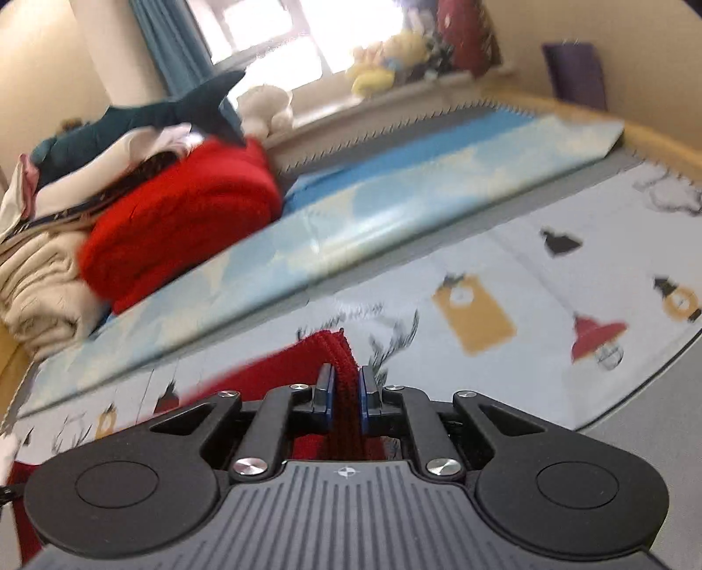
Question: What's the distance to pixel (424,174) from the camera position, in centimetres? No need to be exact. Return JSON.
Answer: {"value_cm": 64}

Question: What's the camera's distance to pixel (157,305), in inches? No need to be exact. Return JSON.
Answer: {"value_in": 27}

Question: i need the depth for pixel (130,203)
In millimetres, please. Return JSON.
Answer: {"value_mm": 628}

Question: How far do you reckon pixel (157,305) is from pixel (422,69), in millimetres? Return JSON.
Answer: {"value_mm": 1192}

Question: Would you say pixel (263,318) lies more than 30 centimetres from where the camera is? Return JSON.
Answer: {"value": true}

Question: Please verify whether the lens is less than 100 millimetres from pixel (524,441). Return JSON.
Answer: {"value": true}

